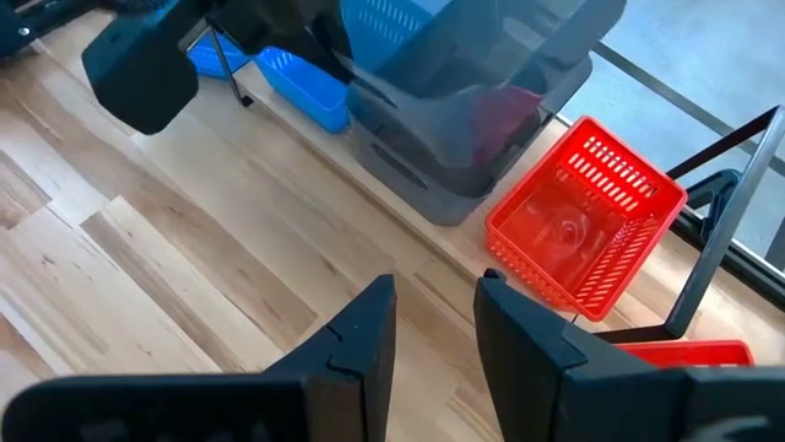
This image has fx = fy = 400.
How far in front of the tool tip does the red basket seen at (x=579, y=222) sit along the tool axis, ignoring sideways offset?
A: 41.0 cm
B: 27.6 cm

B

What forward advance puts the fingertips level with the blue basket seen at (x=307, y=97)?
A: 26.3 cm
B: 15.8 cm

A

How far left or right of the fingertips is the blue basket seen at (x=307, y=97)?
A: 9.2 cm right
B: 9.2 cm left

B

Quick one: lateral offset from the jaws to the red basket seen at (x=579, y=222)?
A: 16.9 cm right
B: 16.9 cm left

A

Q: Based on the wrist camera image, which vertical direction must the end effector shift to point directly at the blue basket seen at (x=307, y=97)?
A: up
B: down

A

